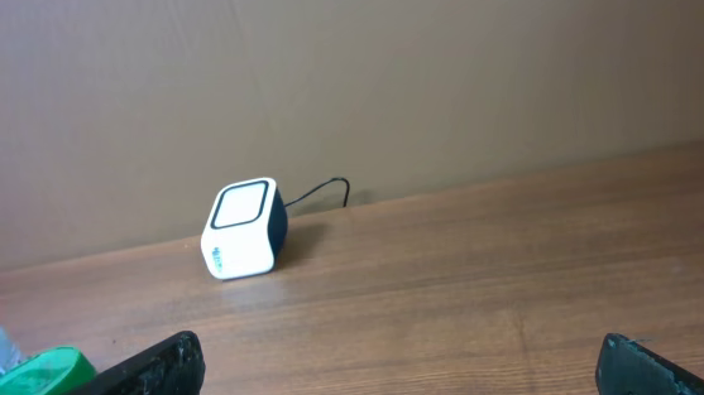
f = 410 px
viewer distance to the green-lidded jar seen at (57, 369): 294 mm.
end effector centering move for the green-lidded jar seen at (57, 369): Left: 249 mm; down: 161 mm.
